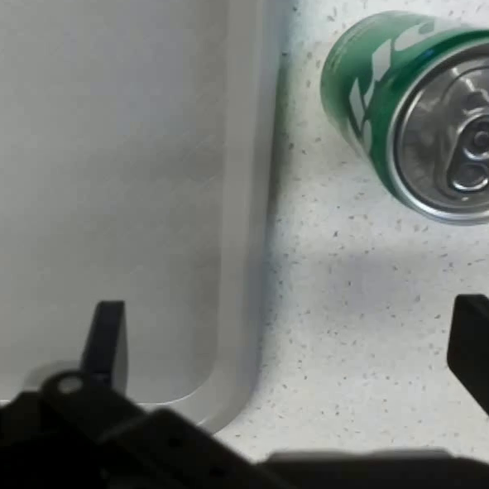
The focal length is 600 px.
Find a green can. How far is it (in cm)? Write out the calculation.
Location: (447, 93)
Opposite edges: (428, 216), (465, 24)
Size in the image = sqrt((465 - 428)**2 + (216 - 24)**2) = 196 px
Actual size ~ 5.6 cm
Depth = focal length * actual size / size in the image = 600 * 5.6 / 196 = 17.1 cm
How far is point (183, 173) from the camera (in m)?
0.288
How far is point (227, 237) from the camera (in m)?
0.301
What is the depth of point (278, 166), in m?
0.288
